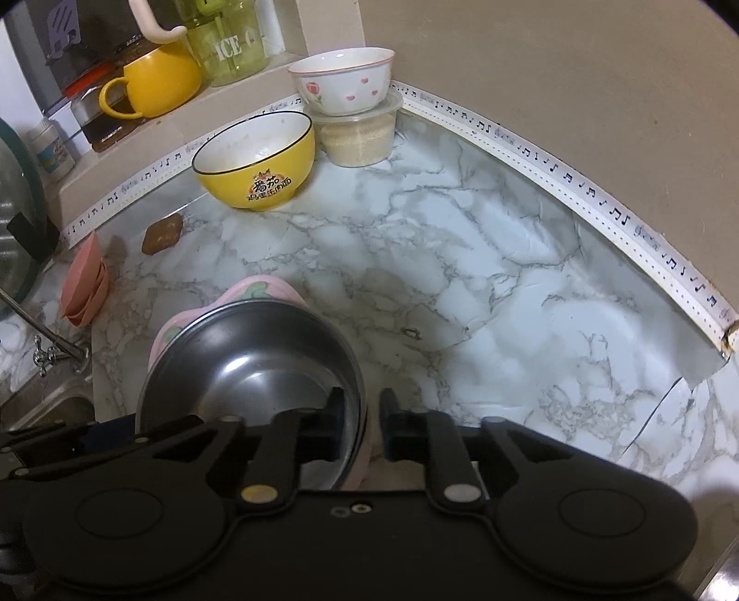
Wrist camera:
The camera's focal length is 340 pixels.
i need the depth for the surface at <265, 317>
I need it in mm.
~165 mm

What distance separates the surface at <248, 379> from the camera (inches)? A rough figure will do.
~7 in

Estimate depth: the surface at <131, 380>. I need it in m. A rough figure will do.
~0.25 m

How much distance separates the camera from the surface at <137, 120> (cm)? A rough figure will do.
~29 cm

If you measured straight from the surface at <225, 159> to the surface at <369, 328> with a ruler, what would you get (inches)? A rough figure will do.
~10 in

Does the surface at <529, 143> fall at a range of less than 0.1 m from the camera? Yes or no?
no

